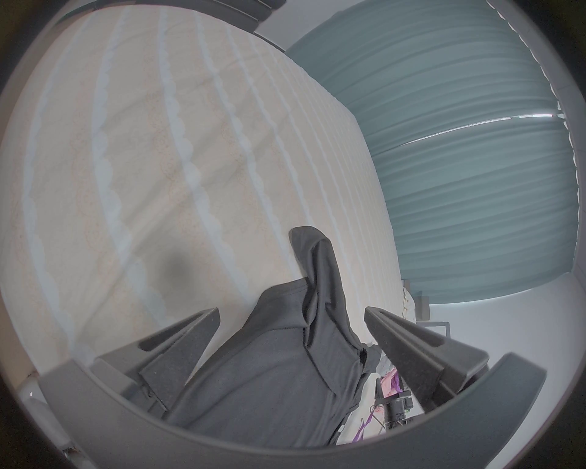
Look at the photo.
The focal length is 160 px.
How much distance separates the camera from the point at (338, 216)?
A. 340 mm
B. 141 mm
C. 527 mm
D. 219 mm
A
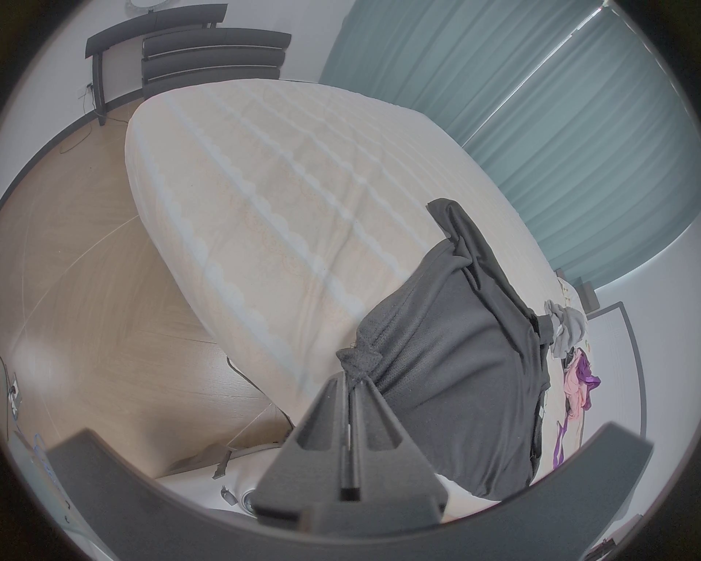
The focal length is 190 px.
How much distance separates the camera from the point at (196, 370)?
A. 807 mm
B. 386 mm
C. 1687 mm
B
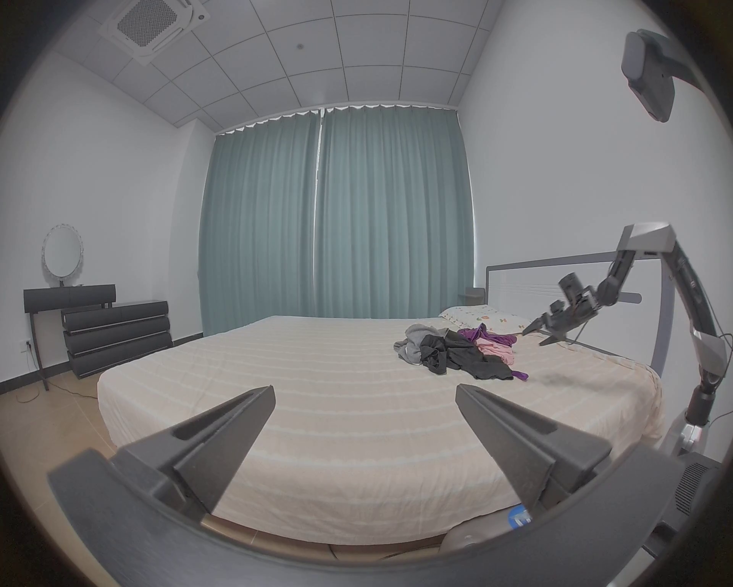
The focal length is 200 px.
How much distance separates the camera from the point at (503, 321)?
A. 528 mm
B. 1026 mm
B
